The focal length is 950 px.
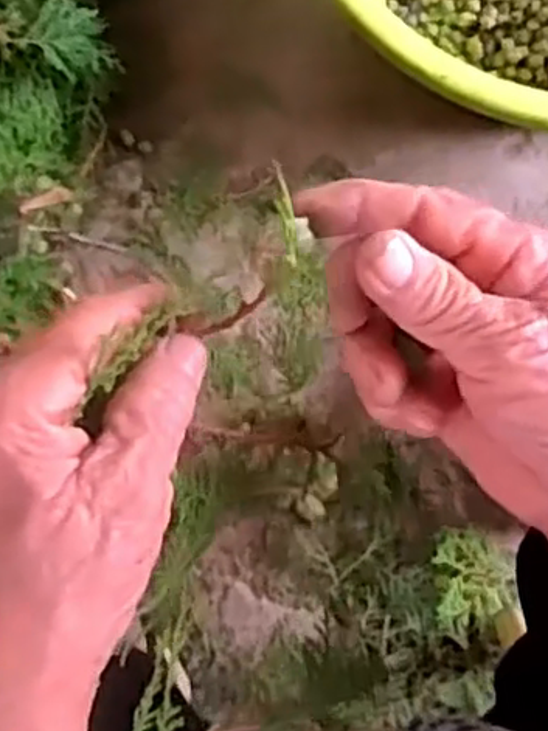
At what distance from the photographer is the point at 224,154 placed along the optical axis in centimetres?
80.1

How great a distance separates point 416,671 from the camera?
2.415 feet

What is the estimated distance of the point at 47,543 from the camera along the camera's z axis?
248 millimetres

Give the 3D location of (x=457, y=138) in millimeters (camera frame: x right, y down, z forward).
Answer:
(158, -195, 800)

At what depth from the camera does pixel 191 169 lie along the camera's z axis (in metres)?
0.803

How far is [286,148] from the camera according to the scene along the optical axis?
2.594 ft

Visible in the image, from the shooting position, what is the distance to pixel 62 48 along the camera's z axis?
710 millimetres

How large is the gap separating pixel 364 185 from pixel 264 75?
0.583 m

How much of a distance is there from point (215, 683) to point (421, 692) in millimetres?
159

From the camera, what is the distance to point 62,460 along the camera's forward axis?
25.8cm

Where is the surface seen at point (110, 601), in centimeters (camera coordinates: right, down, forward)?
(-4.1, 6.1, 25.3)

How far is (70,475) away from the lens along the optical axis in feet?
0.839

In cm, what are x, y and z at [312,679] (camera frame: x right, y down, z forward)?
(3.2, 24.3, 74.9)

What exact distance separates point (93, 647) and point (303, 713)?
53.1 centimetres

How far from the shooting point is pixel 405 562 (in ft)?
2.462
